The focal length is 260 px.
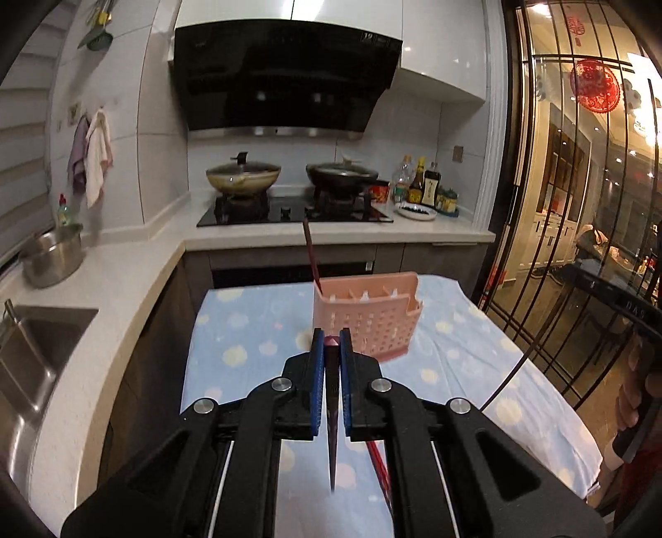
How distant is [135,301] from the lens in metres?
0.411

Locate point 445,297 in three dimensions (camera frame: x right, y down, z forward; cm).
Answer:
(31.0, 7.7, 64.4)

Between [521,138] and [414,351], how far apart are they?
1166 mm

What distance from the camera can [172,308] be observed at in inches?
24.06

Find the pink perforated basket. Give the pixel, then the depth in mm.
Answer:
(372, 327), 385 mm

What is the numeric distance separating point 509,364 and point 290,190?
4.006 feet

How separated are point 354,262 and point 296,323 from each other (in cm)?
47.0

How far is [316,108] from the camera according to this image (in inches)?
40.44

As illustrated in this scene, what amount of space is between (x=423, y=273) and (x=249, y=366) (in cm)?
85.4

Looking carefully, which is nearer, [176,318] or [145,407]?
[145,407]

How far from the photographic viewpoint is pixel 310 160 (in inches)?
49.33

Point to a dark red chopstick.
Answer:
(332,435)

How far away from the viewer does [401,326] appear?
1.342ft

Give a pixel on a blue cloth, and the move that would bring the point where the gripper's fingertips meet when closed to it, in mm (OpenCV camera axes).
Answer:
[248,331], offset (-161, 87, 338)

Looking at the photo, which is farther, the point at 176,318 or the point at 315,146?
the point at 315,146

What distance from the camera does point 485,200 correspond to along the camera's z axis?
3.498 feet

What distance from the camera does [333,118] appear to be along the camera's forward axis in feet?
3.567

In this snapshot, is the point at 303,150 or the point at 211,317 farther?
the point at 303,150

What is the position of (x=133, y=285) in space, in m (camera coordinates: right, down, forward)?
(-0.458, 0.038, 0.459)

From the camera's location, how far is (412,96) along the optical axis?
3.920 ft
